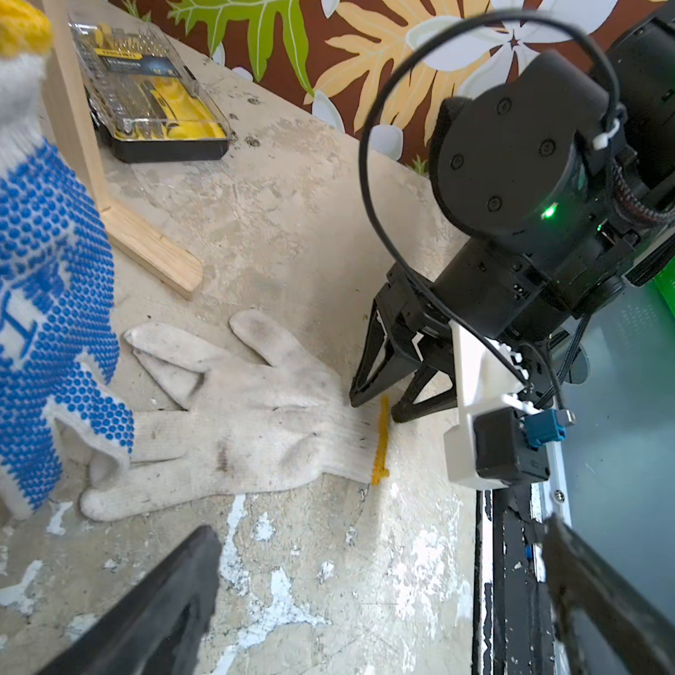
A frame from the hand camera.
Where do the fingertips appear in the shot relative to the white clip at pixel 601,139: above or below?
below
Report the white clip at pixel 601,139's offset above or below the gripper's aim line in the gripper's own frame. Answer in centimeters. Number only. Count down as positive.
-8.4
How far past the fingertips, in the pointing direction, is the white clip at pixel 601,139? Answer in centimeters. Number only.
11.6
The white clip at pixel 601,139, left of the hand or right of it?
right
